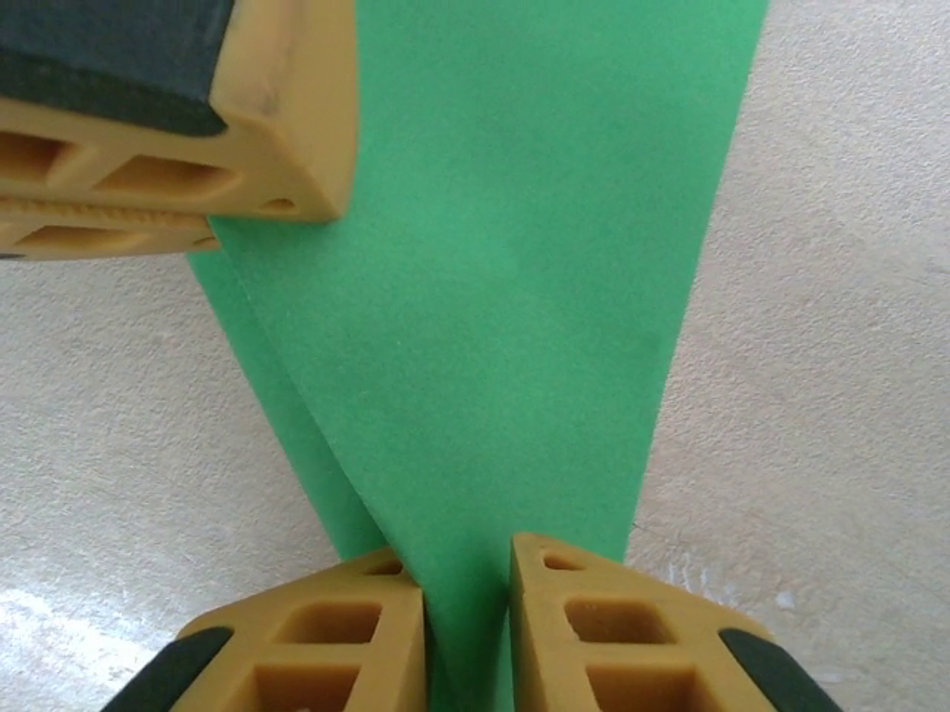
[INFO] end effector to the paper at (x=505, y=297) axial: 0.026 m
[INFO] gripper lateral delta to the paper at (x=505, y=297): Right by 0.005 m
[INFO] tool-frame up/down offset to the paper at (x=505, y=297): Up by 0.035 m
